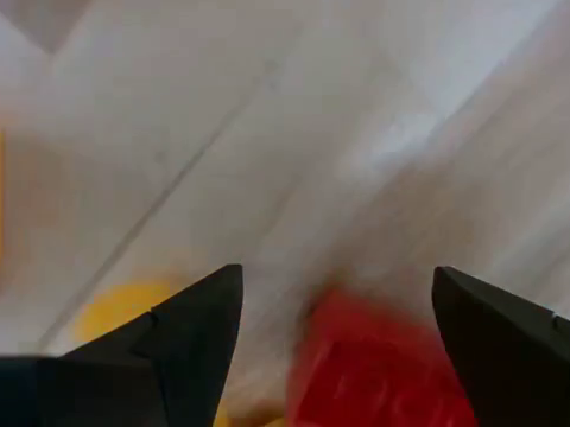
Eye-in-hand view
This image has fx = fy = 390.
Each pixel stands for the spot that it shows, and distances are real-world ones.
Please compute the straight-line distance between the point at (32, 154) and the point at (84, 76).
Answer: approximately 1.1 inches
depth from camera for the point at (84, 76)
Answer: approximately 4.1 inches
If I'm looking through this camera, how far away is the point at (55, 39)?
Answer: approximately 4.0 inches
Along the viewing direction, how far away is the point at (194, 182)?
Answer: approximately 4.4 inches
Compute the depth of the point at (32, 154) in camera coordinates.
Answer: approximately 4.3 inches
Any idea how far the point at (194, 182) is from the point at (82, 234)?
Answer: approximately 1.5 inches
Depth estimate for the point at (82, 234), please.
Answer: approximately 4.5 inches
